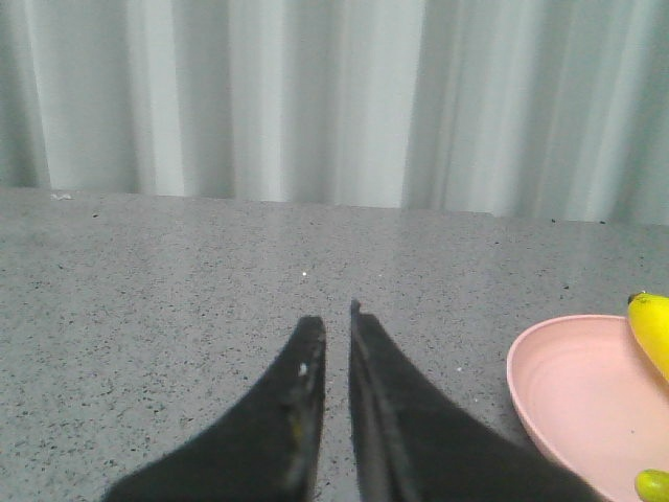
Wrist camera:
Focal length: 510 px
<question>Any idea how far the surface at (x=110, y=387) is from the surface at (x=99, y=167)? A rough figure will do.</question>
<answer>Roughly 45 centimeters in a straight line.</answer>
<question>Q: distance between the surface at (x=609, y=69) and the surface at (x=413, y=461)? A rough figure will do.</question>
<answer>Best guess: 69 centimeters.</answer>
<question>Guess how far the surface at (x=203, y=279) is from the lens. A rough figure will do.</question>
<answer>Looks like 48 centimeters.</answer>
